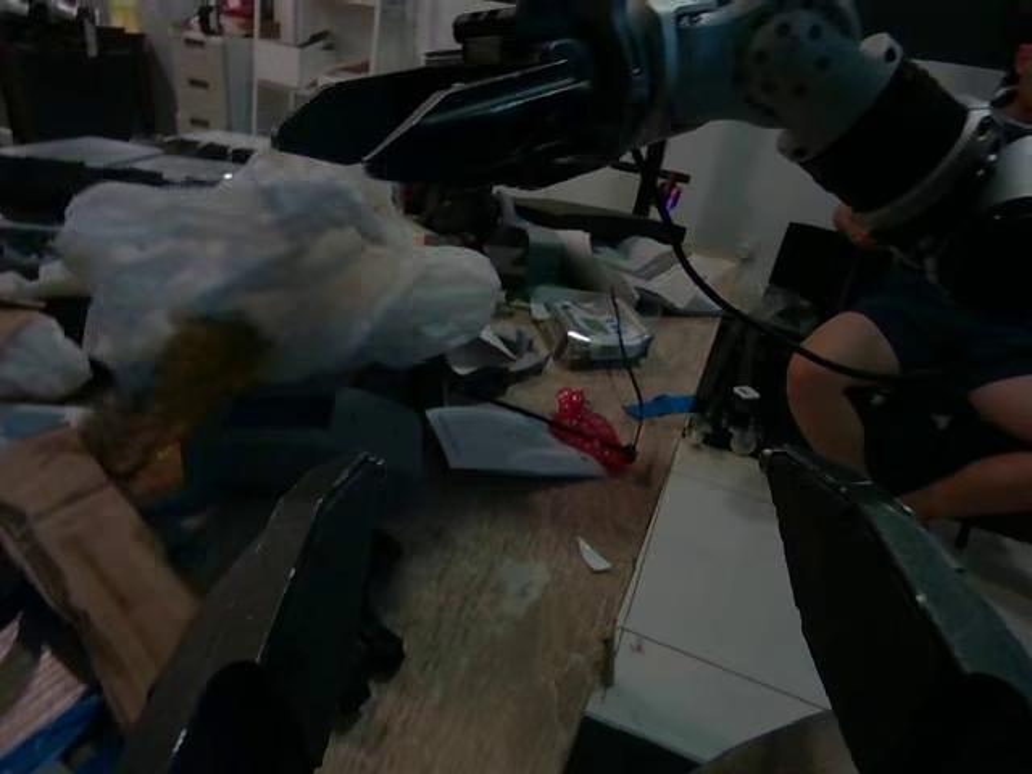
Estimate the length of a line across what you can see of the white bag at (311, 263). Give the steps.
Actual span ≈ 16.1 cm
Opposite edges: (91, 289), (445, 248)
Span in pixels = √((445 - 91)² + (289 - 248)²) = 356 px
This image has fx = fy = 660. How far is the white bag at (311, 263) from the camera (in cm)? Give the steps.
Distance from the camera = focal length · actual span / span in pixels = 660 · 16.1 / 356 = 29.8 cm
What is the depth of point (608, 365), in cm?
47.2
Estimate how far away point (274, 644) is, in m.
0.07
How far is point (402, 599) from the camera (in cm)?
25.4
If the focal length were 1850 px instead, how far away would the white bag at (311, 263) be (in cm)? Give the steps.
Distance from the camera = focal length · actual span / span in pixels = 1850 · 16.1 / 356 = 83.7 cm
